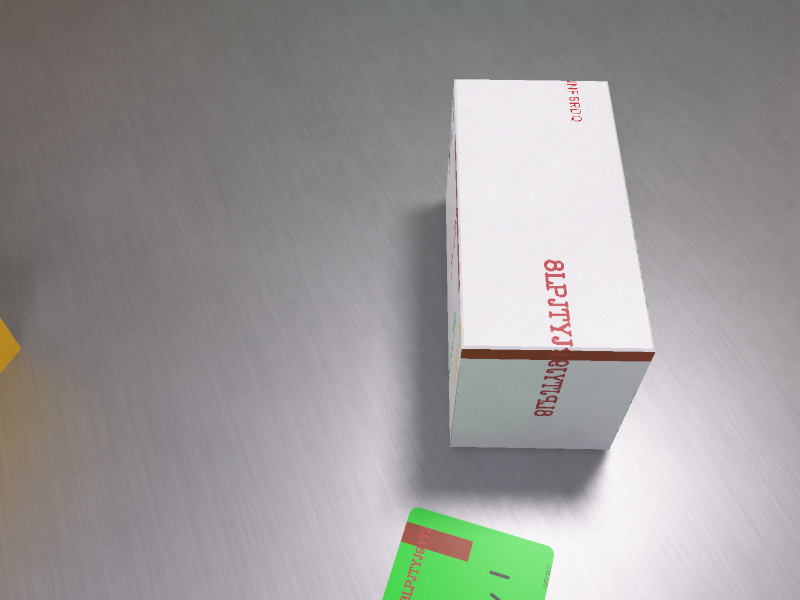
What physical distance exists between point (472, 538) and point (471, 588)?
1.8 centimetres

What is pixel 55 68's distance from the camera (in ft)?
1.500

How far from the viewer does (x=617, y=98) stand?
445 mm

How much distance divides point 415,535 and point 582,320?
3.98 inches

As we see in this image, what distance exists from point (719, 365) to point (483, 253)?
0.127 metres

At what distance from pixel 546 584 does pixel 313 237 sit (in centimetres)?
18.1

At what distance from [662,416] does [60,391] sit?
24.1 cm

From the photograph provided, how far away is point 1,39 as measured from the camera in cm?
47.0

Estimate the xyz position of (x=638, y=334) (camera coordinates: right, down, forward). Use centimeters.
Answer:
(7.6, 1.1, 27.6)

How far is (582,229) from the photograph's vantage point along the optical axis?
300mm

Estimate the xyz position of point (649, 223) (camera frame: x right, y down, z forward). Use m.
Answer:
(0.115, -0.035, 0.398)

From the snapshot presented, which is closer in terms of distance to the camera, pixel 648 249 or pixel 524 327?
pixel 524 327

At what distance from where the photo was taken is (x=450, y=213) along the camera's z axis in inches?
14.10

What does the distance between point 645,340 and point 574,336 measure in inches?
0.88

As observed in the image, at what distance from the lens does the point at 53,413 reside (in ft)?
1.119

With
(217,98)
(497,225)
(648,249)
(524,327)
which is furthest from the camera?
(217,98)

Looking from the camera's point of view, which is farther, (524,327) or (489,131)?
(489,131)

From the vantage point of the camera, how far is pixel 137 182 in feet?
1.349

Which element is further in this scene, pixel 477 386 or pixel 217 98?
pixel 217 98

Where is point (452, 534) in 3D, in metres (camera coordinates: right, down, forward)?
(0.019, 0.085, 0.313)

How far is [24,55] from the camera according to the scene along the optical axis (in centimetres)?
46.3

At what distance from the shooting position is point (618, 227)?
0.987ft

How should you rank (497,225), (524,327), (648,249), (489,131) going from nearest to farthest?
(524,327)
(497,225)
(489,131)
(648,249)
